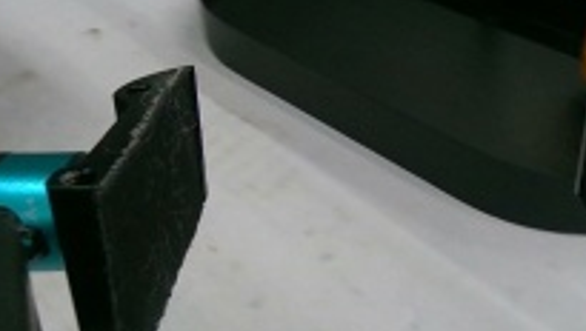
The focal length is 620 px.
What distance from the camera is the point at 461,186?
9.85 inches

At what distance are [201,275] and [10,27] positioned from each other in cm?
24.0

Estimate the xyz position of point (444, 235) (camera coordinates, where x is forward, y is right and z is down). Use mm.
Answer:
(242, 60, 27)

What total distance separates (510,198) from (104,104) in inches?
7.99

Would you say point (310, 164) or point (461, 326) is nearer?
point (461, 326)

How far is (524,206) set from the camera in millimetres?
237

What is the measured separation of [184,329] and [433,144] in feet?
0.387

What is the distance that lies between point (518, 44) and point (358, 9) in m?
0.099

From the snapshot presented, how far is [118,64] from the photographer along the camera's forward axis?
0.348 meters

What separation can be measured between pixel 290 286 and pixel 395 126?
0.265 ft

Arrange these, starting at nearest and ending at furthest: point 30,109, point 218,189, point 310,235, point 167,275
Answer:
point 167,275 < point 310,235 < point 218,189 < point 30,109

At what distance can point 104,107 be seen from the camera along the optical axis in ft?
1.045

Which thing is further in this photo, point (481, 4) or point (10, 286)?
point (481, 4)

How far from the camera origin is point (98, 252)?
0.076 metres

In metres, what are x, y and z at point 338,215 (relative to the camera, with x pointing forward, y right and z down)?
(0.254, 0.019, 0.020)

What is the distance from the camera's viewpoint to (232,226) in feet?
0.830

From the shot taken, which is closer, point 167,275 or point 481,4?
point 167,275

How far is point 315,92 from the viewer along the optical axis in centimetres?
28.9

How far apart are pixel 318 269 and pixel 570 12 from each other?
0.698 ft

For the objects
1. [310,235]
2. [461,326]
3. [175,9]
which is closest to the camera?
[461,326]

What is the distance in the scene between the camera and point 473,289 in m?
0.222

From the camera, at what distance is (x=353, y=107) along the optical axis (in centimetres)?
27.4

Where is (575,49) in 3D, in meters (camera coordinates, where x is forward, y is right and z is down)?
(0.326, 0.155, -0.063)
